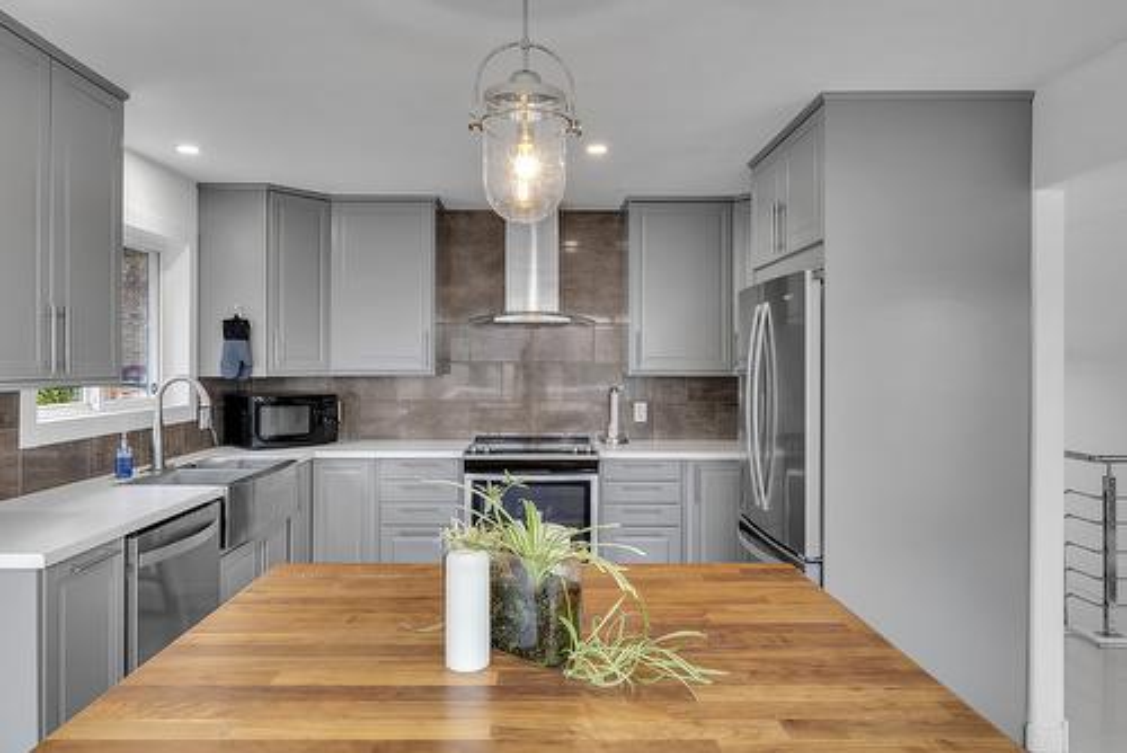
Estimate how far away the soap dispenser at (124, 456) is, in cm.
339.8
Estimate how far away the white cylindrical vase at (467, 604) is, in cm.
129.8
